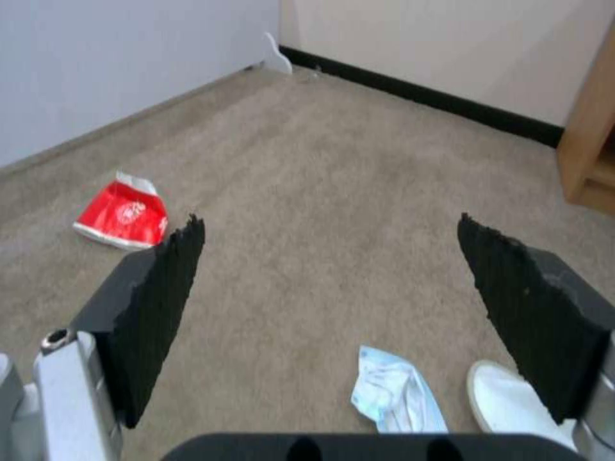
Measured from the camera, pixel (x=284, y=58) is 132 cm away.
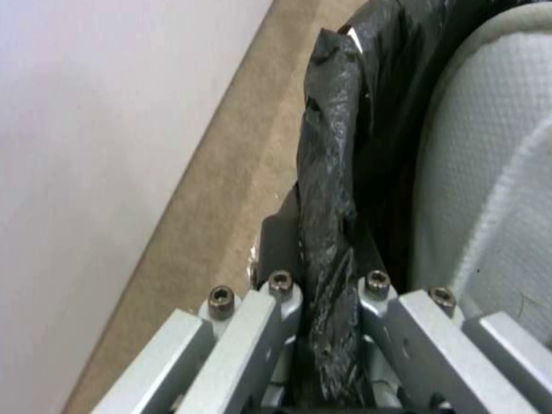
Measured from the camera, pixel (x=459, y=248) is 14 cm away.
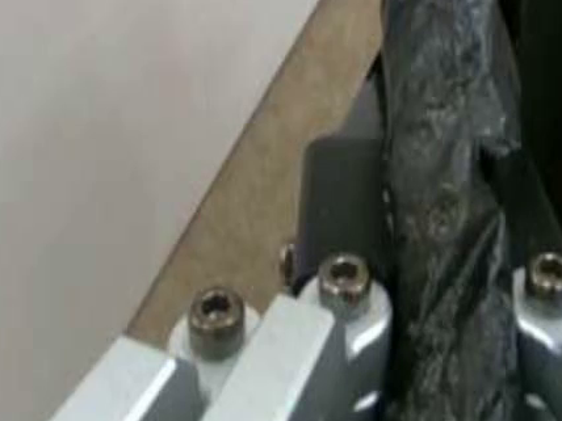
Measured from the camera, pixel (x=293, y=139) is 64 cm away.
